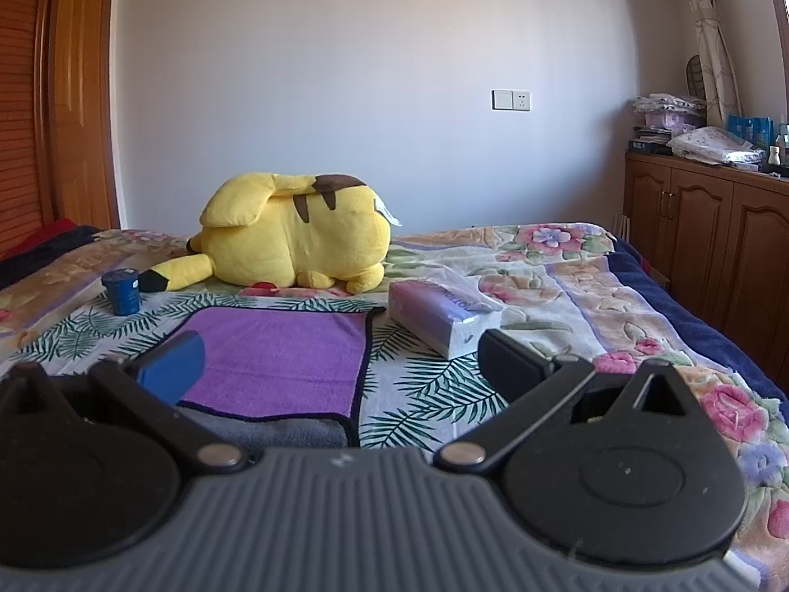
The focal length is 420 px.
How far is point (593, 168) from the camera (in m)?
1.57
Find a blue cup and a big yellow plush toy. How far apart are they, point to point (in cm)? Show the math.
Blue cup: pixel (122, 284), depth ≈ 59.1 cm
Big yellow plush toy: pixel (283, 231), depth ≈ 77.5 cm
Difference across the image ≈ 25.5 cm
Depth difference = 77.5 - 59.1 = 18.4 cm
Distance = sqrt(difference across the image^2 + depth difference^2) = sqrt(25.5^2 + 18.4^2) = 31.4 cm
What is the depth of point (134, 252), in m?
0.93
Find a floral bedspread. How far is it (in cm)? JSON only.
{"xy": [557, 287], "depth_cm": 70.9}
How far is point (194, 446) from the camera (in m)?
0.06
